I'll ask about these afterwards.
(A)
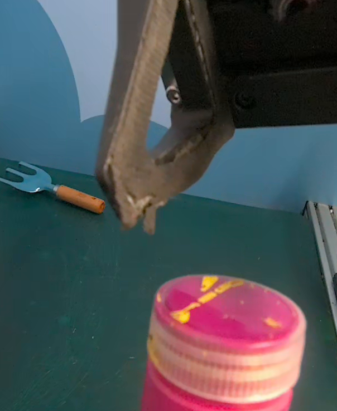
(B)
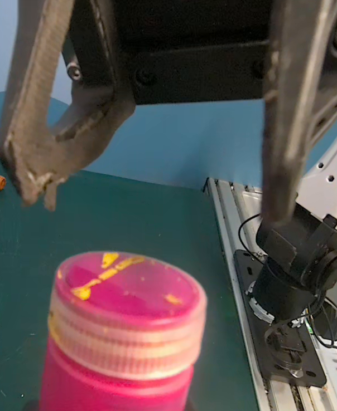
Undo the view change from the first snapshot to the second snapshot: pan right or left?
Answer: Left.
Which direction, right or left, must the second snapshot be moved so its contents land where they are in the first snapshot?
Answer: Right.
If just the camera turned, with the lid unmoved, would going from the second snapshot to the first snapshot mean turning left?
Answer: Yes.
